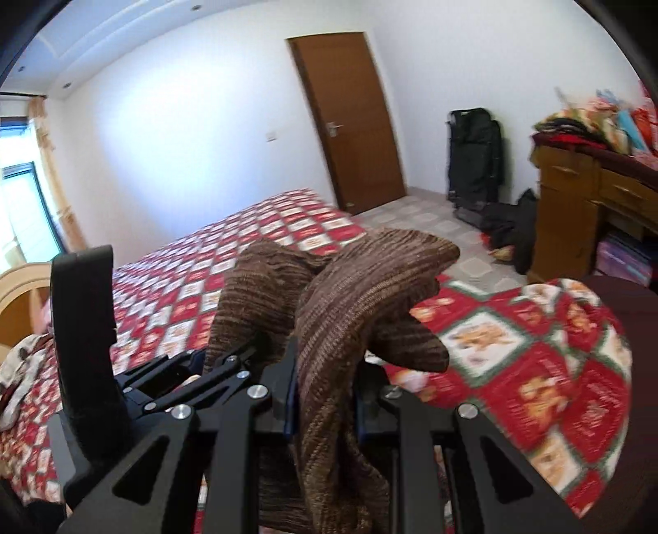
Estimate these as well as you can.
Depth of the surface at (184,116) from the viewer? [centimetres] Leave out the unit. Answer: 168.8
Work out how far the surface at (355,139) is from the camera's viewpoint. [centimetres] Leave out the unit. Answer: 219.4
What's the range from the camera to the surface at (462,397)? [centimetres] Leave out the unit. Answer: 17.9
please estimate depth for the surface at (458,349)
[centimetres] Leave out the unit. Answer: 22.6
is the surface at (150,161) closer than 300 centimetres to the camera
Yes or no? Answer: Yes.
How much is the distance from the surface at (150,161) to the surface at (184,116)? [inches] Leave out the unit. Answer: 20.7
